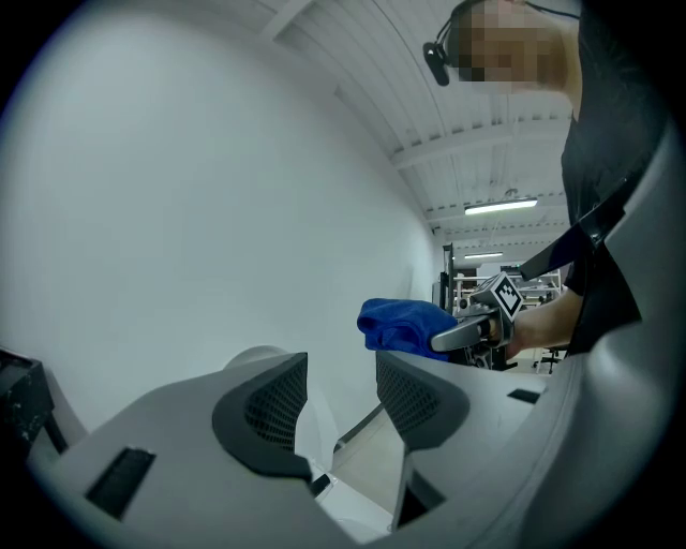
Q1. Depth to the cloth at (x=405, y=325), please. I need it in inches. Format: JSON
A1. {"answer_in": 7.4}

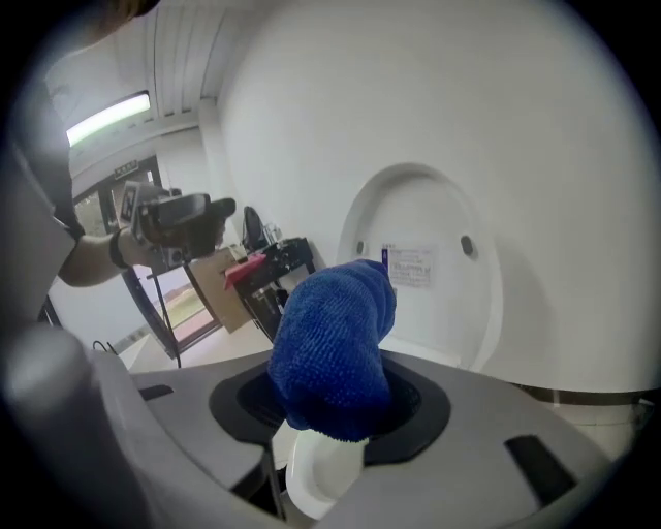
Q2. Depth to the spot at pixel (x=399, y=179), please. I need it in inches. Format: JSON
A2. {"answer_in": 12.6}

